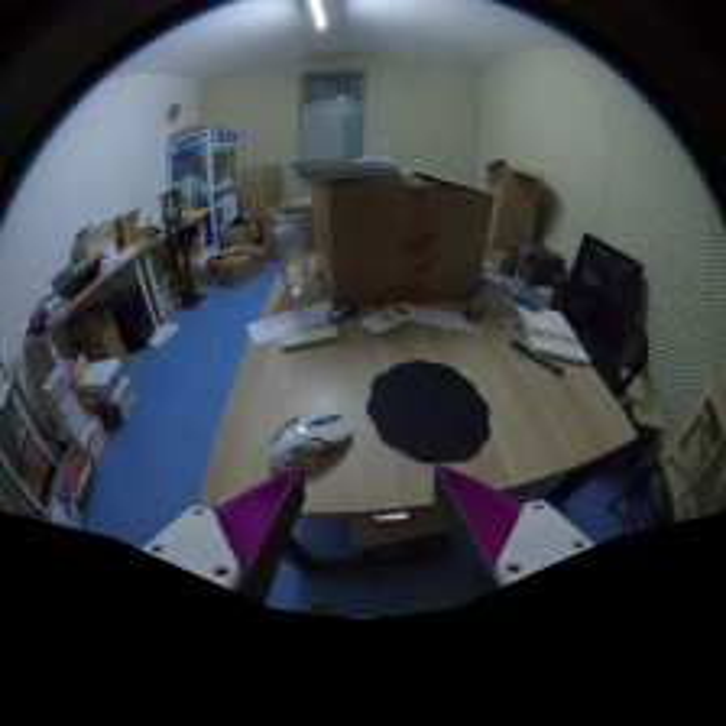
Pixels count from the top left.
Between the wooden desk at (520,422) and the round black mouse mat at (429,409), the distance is 15.9 centimeters.
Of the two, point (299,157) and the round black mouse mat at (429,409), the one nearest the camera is the round black mouse mat at (429,409).
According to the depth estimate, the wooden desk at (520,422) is 41.2 centimeters from the camera.
